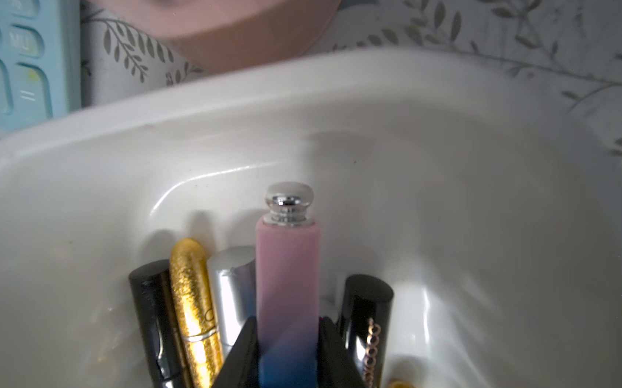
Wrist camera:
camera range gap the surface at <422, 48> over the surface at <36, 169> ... 42 mm
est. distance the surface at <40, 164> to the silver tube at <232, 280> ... 68 mm
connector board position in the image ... not in frame
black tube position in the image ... <364, 310>
